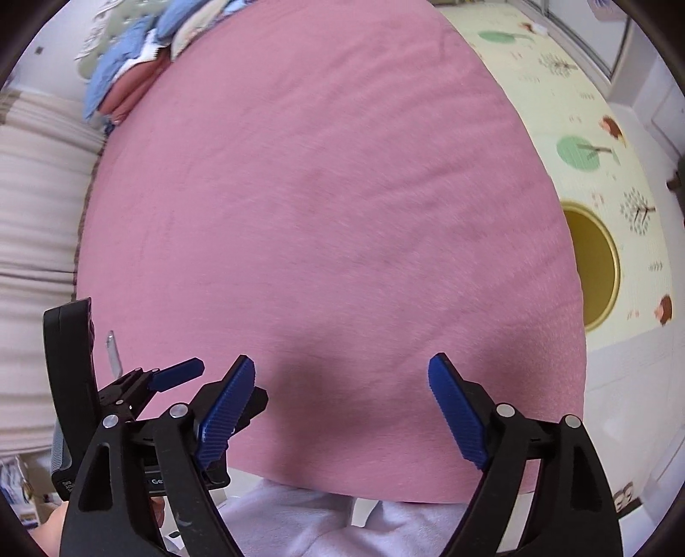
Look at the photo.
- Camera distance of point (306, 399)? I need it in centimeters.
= 29.4
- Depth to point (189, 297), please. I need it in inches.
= 15.8
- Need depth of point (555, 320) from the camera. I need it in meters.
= 0.203
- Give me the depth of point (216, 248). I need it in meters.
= 0.383
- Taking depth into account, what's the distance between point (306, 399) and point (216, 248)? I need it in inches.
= 10.5
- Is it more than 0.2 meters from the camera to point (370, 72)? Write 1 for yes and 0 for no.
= 1
